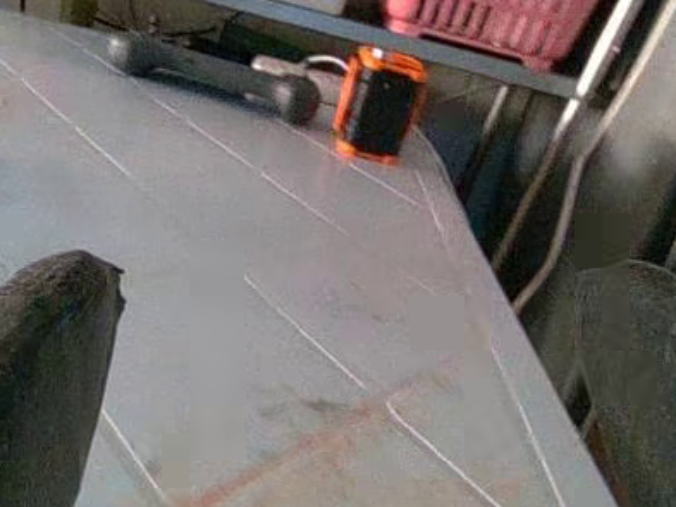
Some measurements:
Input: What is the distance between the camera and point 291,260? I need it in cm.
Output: About 39.2 cm.
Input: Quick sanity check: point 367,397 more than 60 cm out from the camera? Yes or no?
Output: No.
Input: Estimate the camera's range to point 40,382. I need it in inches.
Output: About 2.7 in.
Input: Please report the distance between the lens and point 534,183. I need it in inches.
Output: About 36.3 in.
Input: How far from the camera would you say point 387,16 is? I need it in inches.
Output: About 32.4 in.
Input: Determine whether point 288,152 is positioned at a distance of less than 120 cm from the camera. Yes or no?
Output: Yes.
